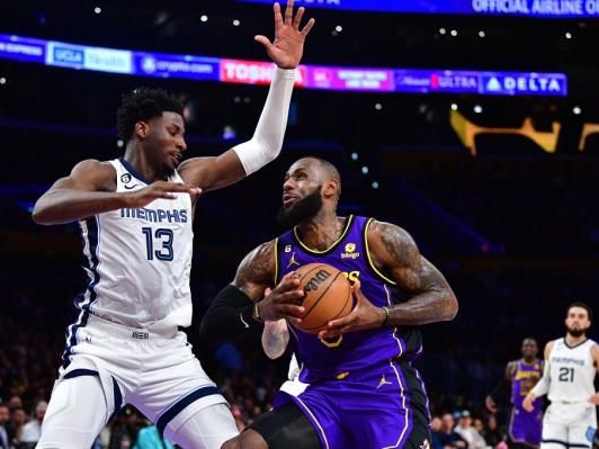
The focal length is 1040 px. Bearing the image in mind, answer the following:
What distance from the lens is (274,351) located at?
7366mm

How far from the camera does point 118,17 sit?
31221 mm

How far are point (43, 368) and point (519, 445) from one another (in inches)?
323

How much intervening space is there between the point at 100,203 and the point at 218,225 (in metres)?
24.2

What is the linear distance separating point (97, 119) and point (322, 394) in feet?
92.0

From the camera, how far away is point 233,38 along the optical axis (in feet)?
102

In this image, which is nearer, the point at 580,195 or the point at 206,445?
the point at 206,445

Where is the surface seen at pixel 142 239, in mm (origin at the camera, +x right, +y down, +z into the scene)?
(-797, 74, 5277)

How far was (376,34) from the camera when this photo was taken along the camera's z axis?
110 feet

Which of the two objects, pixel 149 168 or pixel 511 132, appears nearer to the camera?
pixel 149 168

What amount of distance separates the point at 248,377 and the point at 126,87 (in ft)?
38.7

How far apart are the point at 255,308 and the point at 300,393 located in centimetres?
57

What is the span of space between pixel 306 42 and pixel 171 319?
92.1 ft

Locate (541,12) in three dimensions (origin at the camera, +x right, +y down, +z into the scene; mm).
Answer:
(6792, -5953, 29318)

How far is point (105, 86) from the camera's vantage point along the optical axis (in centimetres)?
2903

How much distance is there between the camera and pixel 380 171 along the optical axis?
3239cm

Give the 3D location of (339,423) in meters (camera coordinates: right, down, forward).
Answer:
(0.21, 1.04, 5.42)

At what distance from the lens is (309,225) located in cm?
577

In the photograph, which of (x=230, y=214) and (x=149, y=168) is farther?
(x=230, y=214)

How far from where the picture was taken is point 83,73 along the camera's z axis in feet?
88.3

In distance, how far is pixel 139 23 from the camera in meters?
31.7
